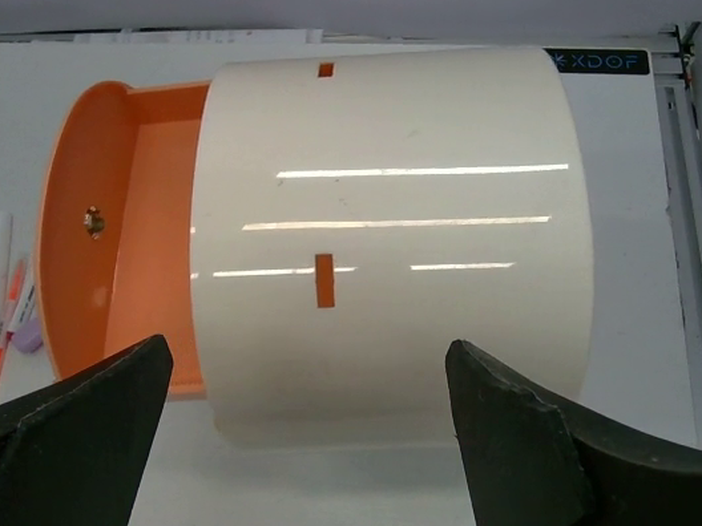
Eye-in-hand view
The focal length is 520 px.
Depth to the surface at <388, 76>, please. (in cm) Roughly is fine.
The camera is 25 centimetres from the surface at <388, 76>.
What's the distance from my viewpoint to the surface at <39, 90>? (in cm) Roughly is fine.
I'd estimate 62 centimetres.
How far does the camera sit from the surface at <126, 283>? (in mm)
The camera is 286 millimetres from the surface at <126, 283>.
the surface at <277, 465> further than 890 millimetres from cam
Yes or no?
no
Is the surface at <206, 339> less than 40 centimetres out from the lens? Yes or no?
yes
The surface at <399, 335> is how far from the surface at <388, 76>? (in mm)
122 millimetres or so.
